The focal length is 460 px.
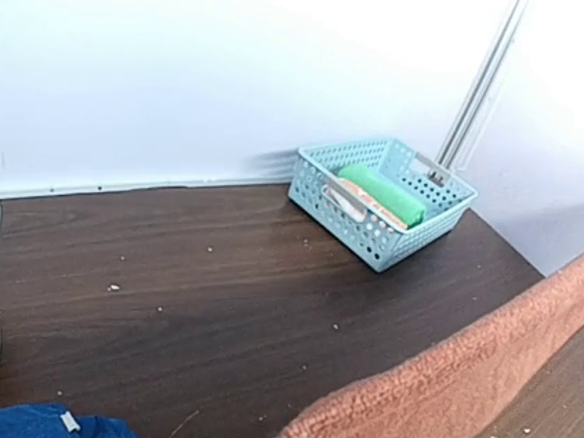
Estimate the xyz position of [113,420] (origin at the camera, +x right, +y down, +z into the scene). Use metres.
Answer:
(-0.141, 0.160, 0.327)

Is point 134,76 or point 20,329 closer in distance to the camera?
point 20,329

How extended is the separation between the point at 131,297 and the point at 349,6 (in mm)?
507

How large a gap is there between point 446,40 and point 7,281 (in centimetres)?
79.5

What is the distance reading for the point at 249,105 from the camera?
664mm

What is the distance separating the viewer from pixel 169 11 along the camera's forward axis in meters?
0.515

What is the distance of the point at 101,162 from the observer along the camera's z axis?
590 mm

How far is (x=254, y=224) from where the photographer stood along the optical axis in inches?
25.19

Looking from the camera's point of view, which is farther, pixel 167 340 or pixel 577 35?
pixel 577 35

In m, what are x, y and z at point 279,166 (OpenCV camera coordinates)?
(-0.021, -0.087, 0.771)

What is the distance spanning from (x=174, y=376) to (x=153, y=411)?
44mm

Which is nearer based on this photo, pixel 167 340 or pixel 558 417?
pixel 167 340

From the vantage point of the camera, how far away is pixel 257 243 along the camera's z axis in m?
0.605

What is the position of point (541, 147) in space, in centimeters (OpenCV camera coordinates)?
(50.1, -14.4, 83.4)

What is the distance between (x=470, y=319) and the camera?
24.41 inches

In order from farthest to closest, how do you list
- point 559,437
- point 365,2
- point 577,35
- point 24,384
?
1. point 577,35
2. point 365,2
3. point 559,437
4. point 24,384

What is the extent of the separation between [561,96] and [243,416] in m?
0.805

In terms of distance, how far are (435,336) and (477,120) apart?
0.559m

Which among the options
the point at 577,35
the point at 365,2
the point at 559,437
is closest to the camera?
the point at 559,437

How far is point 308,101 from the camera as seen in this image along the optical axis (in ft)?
2.358

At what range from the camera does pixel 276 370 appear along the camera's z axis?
0.448 meters

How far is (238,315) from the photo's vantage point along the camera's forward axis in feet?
1.616

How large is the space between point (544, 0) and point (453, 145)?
37.9 cm
